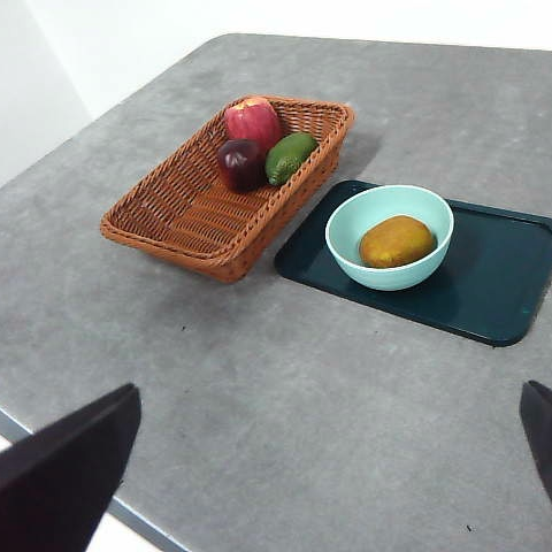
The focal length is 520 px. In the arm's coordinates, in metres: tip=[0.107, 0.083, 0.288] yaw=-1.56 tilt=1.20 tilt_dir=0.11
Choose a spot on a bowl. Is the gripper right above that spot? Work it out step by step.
Bowl: at (350, 247)
Spot straight below the gripper: below the image
Gap right in the image ≈ -0.038 m
Gap up in the image ≈ 0.323 m
Image right, in the arm's axes = (cos(yaw), sin(yaw)) = (cos(-1.56), sin(-1.56)) = (0.011, -1.000)
Image up, in the arm's axes = (-sin(yaw), cos(yaw)) = (1.000, 0.011)
Move = gap right · image right + gap up · image up = -0.038 · (0.011, -1.000) + 0.323 · (1.000, 0.011) = (0.323, 0.042) m
Goal = tip + move = (0.107, 0.083) + (0.323, 0.042) = (0.430, 0.125) m
Length of the move = √(0.323² + 0.042²) = 0.326 m
Lined up (within 0.02 m)? 0.326 ≥ 0.02, so no
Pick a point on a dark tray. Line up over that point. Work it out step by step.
Dark tray: at (505, 276)
Spot straight below the gripper: below the image
Gap right in the image ≈ 0.102 m
Gap up in the image ≈ 0.285 m
Image right, in the arm's axes = (cos(yaw), sin(yaw)) = (cos(-1.56), sin(-1.56)) = (0.011, -1.000)
Image up, in the arm's axes = (-sin(yaw), cos(yaw)) = (1.000, 0.011)
Move = gap right · image right + gap up · image up = 0.102 · (0.011, -1.000) + 0.285 · (1.000, 0.011) = (0.286, -0.099) m
Goal = tip + move = (0.107, 0.083) + (0.286, -0.099) = (0.393, -0.016) m
Length of the move = √(0.286² + (-0.099)²) = 0.303 m
Lined up before the move (within 0.02 m)? 0.303 ≥ 0.02, so no
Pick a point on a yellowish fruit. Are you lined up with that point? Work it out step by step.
Yellowish fruit: at (396, 242)
Spot straight below the gripper: below the image
Gap right in the image ≈ 0.008 m
Gap up in the image ≈ 0.307 m
Image right, in the arm's axes = (cos(yaw), sin(yaw)) = (cos(-1.56), sin(-1.56)) = (0.011, -1.000)
Image up, in the arm's axes = (-sin(yaw), cos(yaw)) = (1.000, 0.011)
Move = gap right · image right + gap up · image up = 0.008 · (0.011, -1.000) + 0.307 · (1.000, 0.011) = (0.307, -0.005) m
Goal = tip + move = (0.107, 0.083) + (0.307, -0.005) = (0.414, 0.078) m
Length of the move = √(0.307² + (-0.005)²) = 0.307 m
Lined up (within 0.02 m)? 0.307 ≥ 0.02, so no
